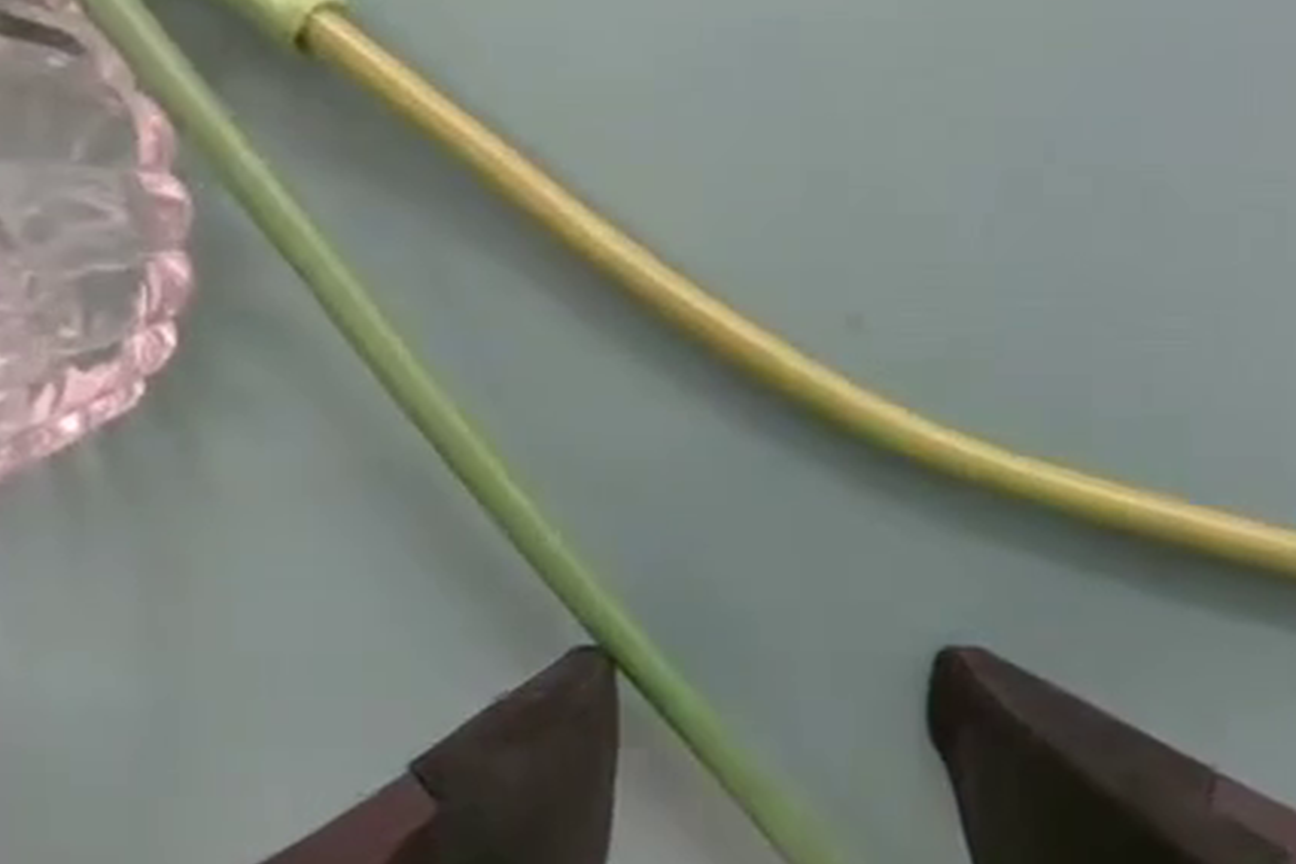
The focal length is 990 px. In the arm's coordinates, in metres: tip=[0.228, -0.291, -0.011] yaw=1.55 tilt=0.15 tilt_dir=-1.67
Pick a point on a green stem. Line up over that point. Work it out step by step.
Green stem: at (476, 470)
Where the gripper would land: (800, 697)
Gap right in the picture ≈ -0.036 m
Gap up in the picture ≈ 0.024 m
Picture right, in the arm's axes = (cos(yaw), sin(yaw)) = (cos(1.55), sin(1.55)) = (0.021, 1.000)
Picture up, in the arm's axes = (-sin(yaw), cos(yaw)) = (-1.000, 0.021)
Move = gap right × picture right + gap up × picture up = -0.036 × (0.021, 1.000) + 0.024 × (-1.000, 0.021) = (-0.025, -0.035) m
Target = tip + move = (0.228, -0.291) + (-0.025, -0.035) = (0.203, -0.326) m
Distance to move = √((-0.025)² + (-0.035)²) = 0.043 m
Lined up to begin with (within 0.02 m)? 0.043 ≥ 0.02, so no
